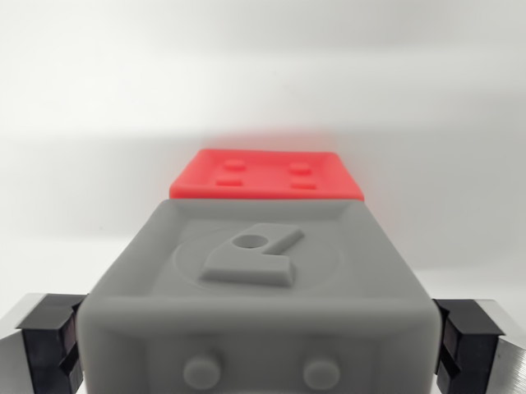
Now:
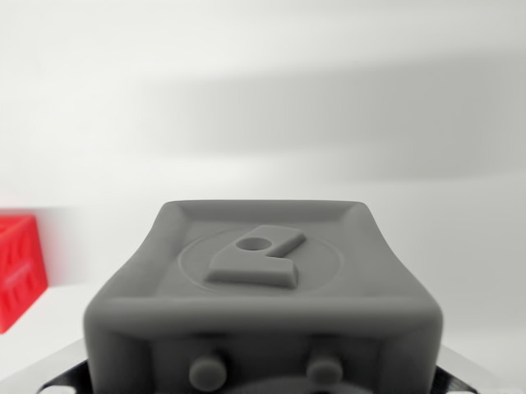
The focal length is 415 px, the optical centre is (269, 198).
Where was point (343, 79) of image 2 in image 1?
out of view
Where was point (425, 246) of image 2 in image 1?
out of view
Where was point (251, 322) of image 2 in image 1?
moved
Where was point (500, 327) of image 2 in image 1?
out of view
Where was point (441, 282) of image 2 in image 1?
out of view
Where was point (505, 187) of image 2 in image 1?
out of view
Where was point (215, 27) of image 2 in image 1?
out of view
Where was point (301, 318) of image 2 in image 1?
moved
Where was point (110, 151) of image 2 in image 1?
[494, 45]
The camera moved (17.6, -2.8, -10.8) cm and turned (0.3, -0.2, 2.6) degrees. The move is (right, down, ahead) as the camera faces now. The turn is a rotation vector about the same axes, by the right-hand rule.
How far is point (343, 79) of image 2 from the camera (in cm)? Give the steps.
Match in image 1: out of view, so can't triangulate
Estimated depth ≈ 24.6 cm
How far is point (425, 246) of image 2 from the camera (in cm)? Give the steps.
Match in image 1: out of view, so can't triangulate
Estimated depth ≈ 27.6 cm
